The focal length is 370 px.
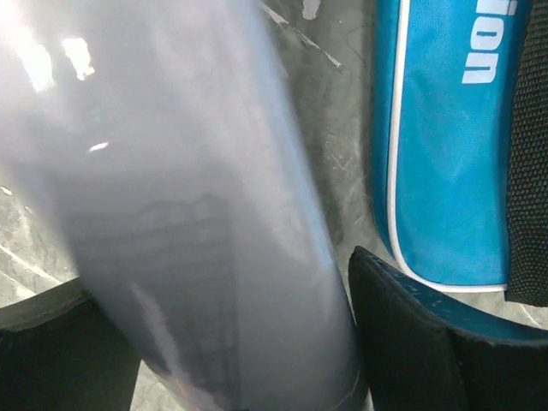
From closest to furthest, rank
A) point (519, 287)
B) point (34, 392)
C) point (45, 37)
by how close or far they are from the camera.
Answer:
point (34, 392) → point (45, 37) → point (519, 287)

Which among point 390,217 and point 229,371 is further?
point 390,217

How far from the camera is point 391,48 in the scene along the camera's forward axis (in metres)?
0.117

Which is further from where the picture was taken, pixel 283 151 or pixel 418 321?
pixel 283 151

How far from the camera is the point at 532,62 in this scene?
12.1 cm

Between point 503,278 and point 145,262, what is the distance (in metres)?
0.142

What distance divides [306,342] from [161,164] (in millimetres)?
74

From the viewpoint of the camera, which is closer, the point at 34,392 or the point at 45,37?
the point at 34,392

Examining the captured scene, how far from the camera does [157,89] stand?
10.8cm

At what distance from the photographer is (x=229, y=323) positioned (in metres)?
0.117

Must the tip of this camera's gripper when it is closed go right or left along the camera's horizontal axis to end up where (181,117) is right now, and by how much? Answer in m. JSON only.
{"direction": "left", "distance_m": 0.020}

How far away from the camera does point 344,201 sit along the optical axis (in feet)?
0.505

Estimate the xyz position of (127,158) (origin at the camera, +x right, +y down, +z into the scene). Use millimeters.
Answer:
(-44, -14, 109)

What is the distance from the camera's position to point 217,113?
0.372 feet

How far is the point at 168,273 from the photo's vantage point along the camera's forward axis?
113 mm

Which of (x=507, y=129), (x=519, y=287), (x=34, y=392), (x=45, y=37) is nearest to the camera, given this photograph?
(x=34, y=392)

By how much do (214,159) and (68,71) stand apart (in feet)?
0.158

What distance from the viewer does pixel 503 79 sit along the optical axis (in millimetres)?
123

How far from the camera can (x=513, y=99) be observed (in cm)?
12.5

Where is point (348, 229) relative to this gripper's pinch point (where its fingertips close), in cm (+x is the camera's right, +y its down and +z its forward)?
(3.9, -0.8, 1.1)

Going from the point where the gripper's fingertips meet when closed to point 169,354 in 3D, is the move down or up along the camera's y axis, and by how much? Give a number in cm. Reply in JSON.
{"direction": "down", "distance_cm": 3.0}

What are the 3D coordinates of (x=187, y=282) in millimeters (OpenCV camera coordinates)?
(-27, 24, 114)

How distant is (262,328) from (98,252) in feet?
0.186

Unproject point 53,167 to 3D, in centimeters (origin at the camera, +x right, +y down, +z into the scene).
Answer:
(-6.8, -1.2, 11.3)

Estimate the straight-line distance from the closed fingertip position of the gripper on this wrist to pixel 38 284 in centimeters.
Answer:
9.3

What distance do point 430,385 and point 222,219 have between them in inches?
2.79
